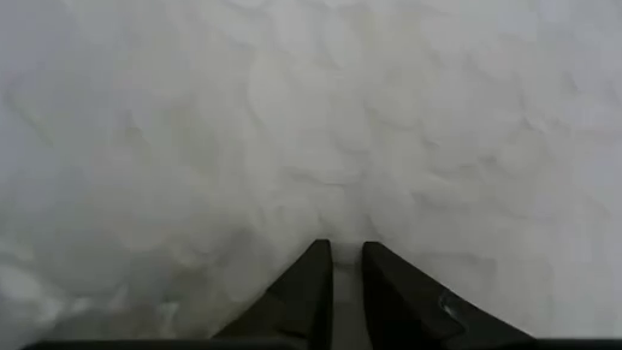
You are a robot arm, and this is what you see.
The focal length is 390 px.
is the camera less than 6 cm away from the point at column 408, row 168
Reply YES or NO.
NO
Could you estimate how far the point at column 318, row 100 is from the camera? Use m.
0.120 m from the camera.
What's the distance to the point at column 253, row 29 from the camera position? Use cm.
12.0 cm from the camera.
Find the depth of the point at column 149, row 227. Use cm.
The camera is 10.4 cm from the point at column 149, row 227.
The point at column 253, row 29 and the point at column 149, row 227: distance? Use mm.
approx 66 mm
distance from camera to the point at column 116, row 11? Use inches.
Roughly 4.5 in from the viewpoint.
